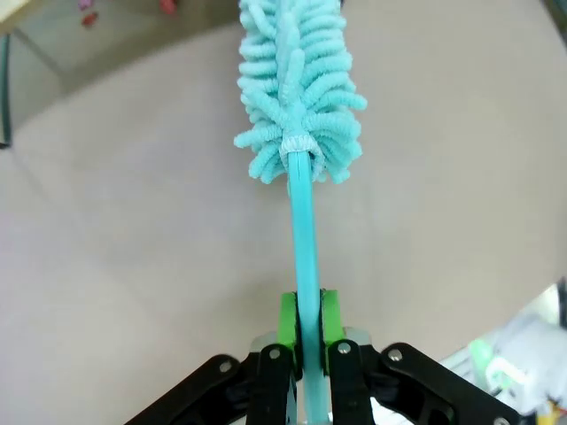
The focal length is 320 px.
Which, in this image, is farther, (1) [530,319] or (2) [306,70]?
(1) [530,319]

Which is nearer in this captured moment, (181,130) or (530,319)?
(181,130)

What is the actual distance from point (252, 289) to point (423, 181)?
0.200 m

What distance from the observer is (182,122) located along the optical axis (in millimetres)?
283

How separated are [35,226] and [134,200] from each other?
127 millimetres

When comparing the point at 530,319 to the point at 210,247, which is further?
the point at 530,319

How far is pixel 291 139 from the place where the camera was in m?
0.129

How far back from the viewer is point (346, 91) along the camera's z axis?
13.5cm

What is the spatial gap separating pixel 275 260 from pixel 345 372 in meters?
0.203

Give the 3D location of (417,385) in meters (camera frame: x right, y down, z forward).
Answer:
(0.040, 0.052, 0.085)

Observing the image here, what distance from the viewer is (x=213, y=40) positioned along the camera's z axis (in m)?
0.284

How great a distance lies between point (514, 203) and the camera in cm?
32.0

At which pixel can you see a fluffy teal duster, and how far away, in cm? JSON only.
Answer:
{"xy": [297, 88], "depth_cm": 12.8}

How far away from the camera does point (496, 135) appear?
0.316 metres

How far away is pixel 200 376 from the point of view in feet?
0.311

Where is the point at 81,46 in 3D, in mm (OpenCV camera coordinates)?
(-229, -192, 270)

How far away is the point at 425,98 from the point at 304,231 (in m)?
0.260

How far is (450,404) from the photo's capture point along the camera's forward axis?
0.241 feet
